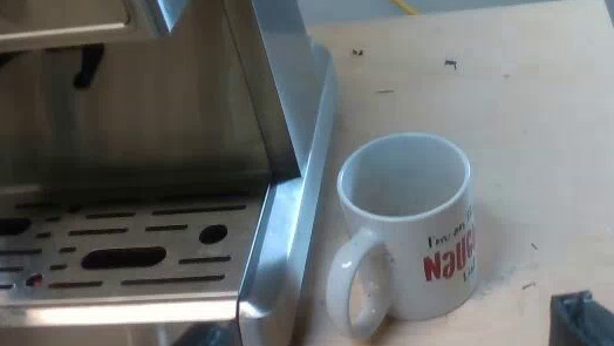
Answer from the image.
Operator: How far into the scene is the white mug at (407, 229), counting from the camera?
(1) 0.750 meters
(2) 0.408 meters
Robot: (2) 0.408 meters
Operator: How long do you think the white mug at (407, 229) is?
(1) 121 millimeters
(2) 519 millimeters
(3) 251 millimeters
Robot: (1) 121 millimeters
